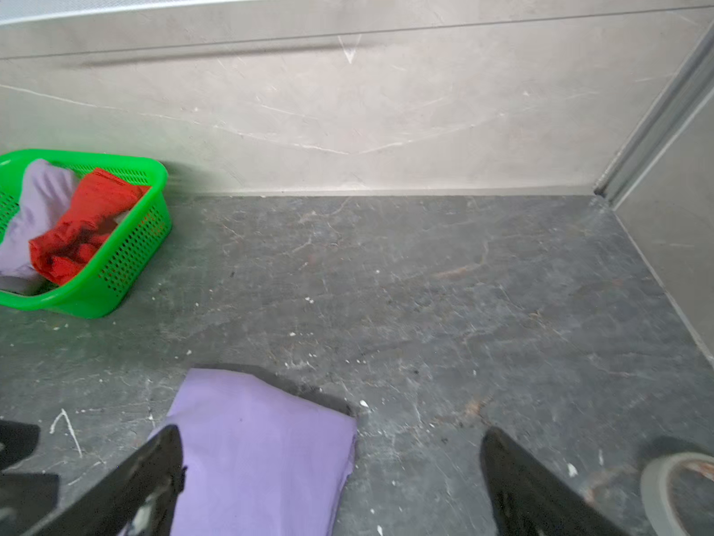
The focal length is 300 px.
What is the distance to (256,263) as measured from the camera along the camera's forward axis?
1.512ft

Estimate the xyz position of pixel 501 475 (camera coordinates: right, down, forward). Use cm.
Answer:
(4.0, 5.5, 8.9)

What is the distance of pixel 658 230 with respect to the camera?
499 millimetres

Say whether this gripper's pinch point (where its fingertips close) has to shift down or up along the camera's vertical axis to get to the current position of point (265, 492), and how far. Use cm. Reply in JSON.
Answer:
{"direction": "down", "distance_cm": 15.9}

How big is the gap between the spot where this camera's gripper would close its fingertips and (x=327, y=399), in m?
0.268

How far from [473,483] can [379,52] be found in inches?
19.28

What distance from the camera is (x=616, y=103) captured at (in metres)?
0.467

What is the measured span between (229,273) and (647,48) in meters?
0.624

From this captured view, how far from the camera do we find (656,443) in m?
0.327

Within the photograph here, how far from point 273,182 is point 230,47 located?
21.3 cm

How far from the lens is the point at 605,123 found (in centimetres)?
48.8

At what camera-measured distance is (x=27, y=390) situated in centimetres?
34.7

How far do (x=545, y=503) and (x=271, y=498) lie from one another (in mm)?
300

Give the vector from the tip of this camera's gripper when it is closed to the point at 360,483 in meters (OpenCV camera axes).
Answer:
(0.012, 0.150, 0.206)

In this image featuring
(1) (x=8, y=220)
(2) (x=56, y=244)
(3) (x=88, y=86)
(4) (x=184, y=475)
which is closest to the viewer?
(4) (x=184, y=475)

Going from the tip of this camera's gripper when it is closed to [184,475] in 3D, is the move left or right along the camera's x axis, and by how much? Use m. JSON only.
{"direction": "left", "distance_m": 0.168}

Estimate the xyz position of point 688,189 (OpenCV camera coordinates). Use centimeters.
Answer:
(45.7, -10.2, 45.9)

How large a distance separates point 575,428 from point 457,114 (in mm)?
411

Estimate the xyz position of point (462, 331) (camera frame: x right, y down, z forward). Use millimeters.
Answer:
(132, 76, 395)

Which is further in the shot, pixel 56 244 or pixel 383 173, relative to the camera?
pixel 383 173

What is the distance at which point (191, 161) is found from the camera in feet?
1.765

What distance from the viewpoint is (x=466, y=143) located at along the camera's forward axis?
1.679 feet

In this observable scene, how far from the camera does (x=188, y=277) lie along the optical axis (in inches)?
17.58

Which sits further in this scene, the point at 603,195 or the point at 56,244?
the point at 603,195

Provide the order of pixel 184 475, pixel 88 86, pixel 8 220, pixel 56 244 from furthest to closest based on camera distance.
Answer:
pixel 8 220 > pixel 88 86 > pixel 56 244 > pixel 184 475

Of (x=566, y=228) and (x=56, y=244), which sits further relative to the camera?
(x=566, y=228)

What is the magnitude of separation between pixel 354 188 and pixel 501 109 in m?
0.258
